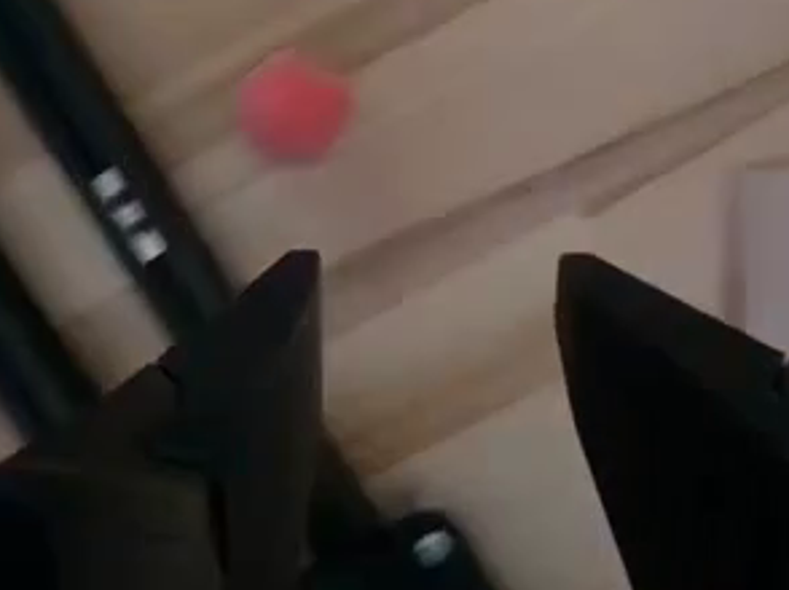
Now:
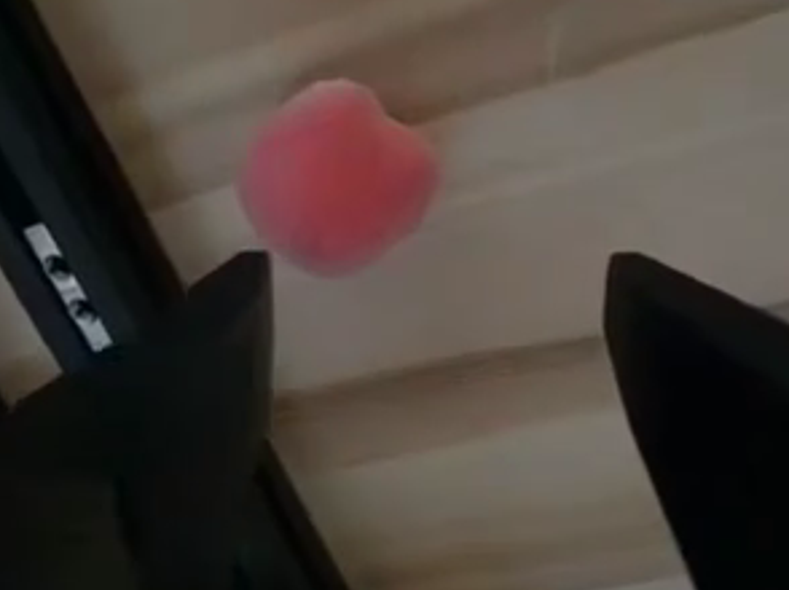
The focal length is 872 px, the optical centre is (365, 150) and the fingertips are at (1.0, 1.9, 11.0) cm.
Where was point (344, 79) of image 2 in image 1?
[288, 50]
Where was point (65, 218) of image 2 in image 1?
[126, 166]
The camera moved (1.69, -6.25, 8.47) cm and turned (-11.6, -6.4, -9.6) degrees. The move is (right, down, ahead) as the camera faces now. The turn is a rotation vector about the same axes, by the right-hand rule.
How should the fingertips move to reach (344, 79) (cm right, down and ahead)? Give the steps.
Match in image 1: (288, 50)
Lens distortion: small
Without the rotation = (288, 50) rotated by (11.6, 6.4, 9.6) degrees = (418, -138)
Shift in y = -138 - 79 = -217 px
Pixels from centre = -138 - 150 = -288 px
Depth = (focal length * move down - pixels from centre * move ahead) / shift = (872 * (-6.25) - (-288) * 8.47) / (-217) = (-5450 - (-2439.36)) / (-217) = -3010.64 / (-217) = 13.9 cm
Right of the camera = (x - centre x) * depth / focal length = (344 - 365) * 13.9 / 872 = -0.3 cm
Down from the camera = (y - centre y) * depth / focal length = (79 - 150) * 13.9 / 872 = -1.1 cm
Offset = (right, down, depth) - fingertips = (-0.3, -1.1, 13.9) - (1.0, 1.9, 11.0) = (-1.3, -3.0, 2.9) cm
Is that point where the fingertips would close? no
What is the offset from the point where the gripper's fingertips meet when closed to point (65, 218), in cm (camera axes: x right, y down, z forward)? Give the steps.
Match in image 1: (126, 166)
Lens distortion: small
Without the rotation = (126, 166) rotated by (11.6, 6.4, 9.6) degrees = (239, -42)
Shift in y = -42 - 218 = -260 px
Pixels from centre = -42 - 150 = -192 px
Depth = (focal length * move down - pixels from centre * move ahead) / shift = (872 * (-6.25) - (-192) * 8.47) / (-260) = (-5450 - (-1626.24)) / (-260) = -3823.76 / (-260) = 14.7 cm
Right of the camera = (x - centre x) * depth / focal length = (65 - 365) * 14.7 / 872 = -5.1 cm
Down from the camera = (y - centre y) * depth / focal length = (218 - 150) * 14.7 / 872 = 1.1 cm
Offset = (right, down, depth) - fingertips = (-5.1, 1.1, 14.7) - (1.0, 1.9, 11.0) = (-6.1, -0.8, 3.7) cm
Is that point where the fingertips would close? no
